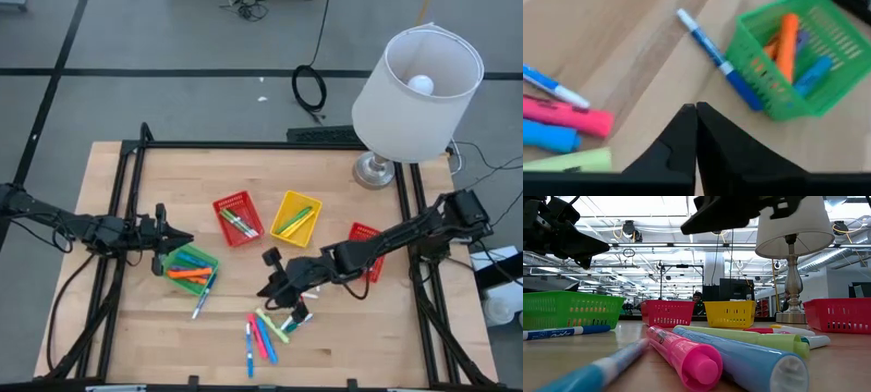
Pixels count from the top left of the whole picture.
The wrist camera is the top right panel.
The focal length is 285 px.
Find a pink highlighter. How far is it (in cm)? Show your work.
Pixel: (527, 107)
Endpoints: (523, 118), (528, 95)
Size in pixels = √((528 − 523)² + (118 − 95)²) = 24 px
True size ≈ 1.6 cm
Depth = focal length × true size / size in pixels = 285 × 1.6 / 24 = 19.0 cm
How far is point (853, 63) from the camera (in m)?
0.316
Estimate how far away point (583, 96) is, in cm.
23.4
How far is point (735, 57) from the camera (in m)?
0.290
